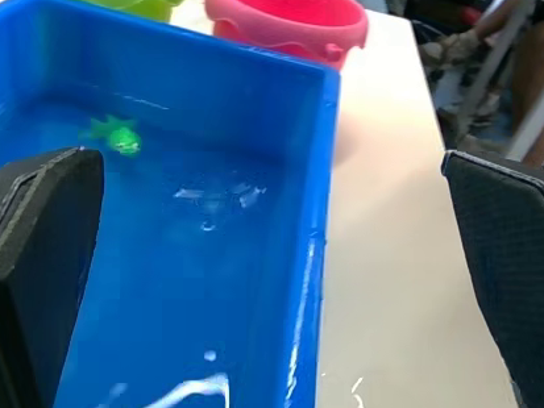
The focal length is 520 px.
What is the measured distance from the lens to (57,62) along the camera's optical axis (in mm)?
301

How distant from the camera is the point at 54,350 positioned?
0.070 metres

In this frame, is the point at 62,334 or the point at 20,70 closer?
the point at 62,334

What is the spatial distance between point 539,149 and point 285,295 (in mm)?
1396

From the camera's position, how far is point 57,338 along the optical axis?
0.071m

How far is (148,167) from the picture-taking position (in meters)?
0.288

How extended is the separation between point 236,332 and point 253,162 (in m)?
0.129

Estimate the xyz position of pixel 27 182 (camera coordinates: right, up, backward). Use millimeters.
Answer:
(-34, 3, -69)

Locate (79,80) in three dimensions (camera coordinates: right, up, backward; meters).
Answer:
(-0.117, 0.075, -0.306)

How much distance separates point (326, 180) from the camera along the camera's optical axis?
8.22 inches

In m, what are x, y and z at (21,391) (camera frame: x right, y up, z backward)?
(-0.032, -0.024, -0.064)

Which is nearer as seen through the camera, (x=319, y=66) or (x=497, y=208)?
(x=497, y=208)

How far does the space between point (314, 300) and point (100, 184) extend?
0.264ft

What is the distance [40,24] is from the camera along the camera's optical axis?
29.0 centimetres

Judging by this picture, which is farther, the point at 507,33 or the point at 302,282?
the point at 507,33

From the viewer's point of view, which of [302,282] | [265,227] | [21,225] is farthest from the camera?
[265,227]

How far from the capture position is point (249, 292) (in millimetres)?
231

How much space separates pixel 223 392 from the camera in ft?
0.623

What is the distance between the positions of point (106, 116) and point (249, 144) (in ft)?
0.296

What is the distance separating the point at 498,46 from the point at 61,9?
70.51 inches

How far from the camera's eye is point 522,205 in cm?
7.6

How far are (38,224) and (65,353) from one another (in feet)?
0.074

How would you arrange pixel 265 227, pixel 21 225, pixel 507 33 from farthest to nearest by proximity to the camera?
pixel 507 33
pixel 265 227
pixel 21 225
